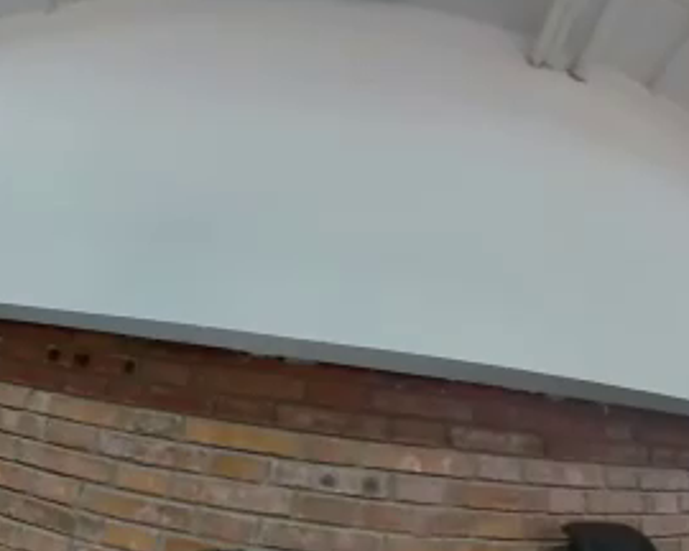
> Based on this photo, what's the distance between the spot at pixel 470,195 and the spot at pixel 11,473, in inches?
47.7
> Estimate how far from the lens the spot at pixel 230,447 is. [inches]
25.9
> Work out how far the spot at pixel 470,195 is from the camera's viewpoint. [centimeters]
97.3
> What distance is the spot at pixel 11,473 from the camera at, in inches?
19.9
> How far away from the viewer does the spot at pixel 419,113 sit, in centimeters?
113.8
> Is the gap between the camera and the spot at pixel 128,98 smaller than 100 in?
Yes
